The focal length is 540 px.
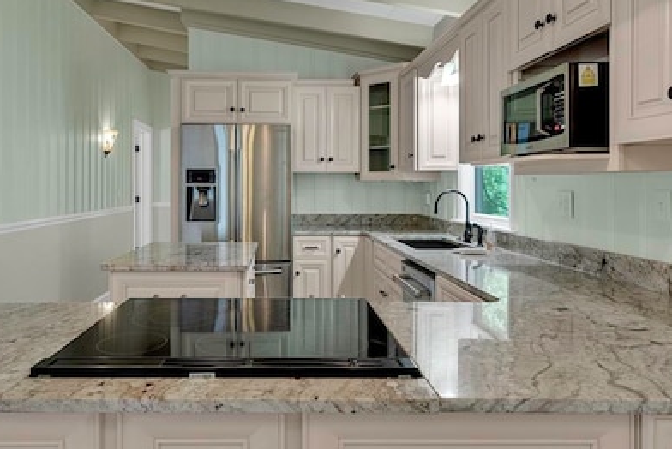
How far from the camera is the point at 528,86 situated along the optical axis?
6.91ft

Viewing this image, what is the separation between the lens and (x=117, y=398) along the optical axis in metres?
1.01

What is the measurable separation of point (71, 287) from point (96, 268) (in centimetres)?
70

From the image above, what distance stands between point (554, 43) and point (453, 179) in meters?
2.52

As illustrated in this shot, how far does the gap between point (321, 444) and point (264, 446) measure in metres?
0.11

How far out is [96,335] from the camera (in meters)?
1.33

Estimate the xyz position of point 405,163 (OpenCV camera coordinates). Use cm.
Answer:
(57, -52, 457)

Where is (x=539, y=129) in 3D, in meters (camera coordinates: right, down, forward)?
(0.73, -0.35, 2.03)

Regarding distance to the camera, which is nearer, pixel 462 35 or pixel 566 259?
pixel 566 259

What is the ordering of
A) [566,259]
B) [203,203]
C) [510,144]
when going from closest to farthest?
[510,144]
[566,259]
[203,203]

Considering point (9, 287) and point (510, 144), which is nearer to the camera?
point (510, 144)

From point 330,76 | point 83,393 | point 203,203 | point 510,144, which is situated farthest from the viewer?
point 330,76

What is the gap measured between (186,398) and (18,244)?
122 inches

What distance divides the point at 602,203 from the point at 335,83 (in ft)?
9.87

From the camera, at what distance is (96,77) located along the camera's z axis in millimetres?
5118

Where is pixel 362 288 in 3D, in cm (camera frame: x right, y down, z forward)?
(21, 53, 469)

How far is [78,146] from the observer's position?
15.2 feet

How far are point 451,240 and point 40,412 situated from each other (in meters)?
3.31

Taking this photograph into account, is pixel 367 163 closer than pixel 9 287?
No

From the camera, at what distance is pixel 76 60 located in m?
4.54

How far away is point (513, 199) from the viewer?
10.9ft

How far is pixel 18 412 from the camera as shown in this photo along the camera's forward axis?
100 centimetres

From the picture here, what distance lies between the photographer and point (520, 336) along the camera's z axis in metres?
1.47
